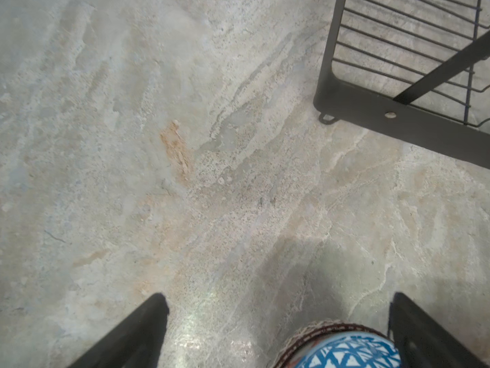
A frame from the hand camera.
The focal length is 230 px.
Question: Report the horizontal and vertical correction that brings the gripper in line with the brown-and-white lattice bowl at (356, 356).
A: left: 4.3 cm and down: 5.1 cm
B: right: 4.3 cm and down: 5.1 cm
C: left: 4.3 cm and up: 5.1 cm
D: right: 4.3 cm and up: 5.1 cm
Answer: B

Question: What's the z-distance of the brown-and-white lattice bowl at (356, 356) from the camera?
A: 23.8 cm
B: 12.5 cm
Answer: B

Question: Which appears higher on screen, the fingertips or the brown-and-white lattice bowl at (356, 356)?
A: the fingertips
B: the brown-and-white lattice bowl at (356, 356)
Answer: A

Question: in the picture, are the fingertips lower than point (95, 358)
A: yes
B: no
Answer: B

